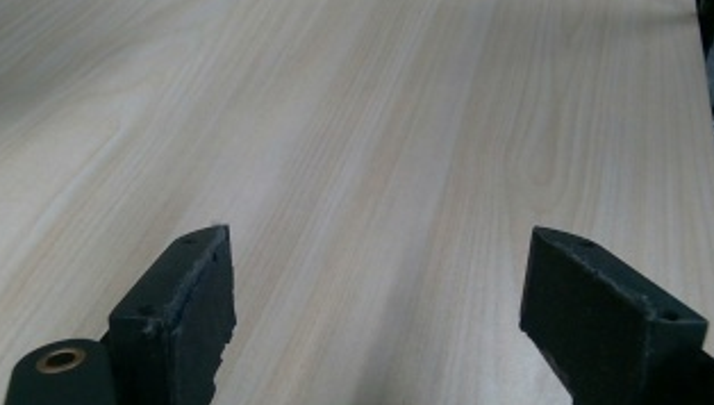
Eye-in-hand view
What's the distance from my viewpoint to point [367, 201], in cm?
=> 17.9 cm
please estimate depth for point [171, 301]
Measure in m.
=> 0.070 m
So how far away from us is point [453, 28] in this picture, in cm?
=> 25.1 cm
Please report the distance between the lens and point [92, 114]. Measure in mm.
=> 191 mm
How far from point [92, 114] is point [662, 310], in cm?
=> 19.6 cm
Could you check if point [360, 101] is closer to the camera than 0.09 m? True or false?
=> false
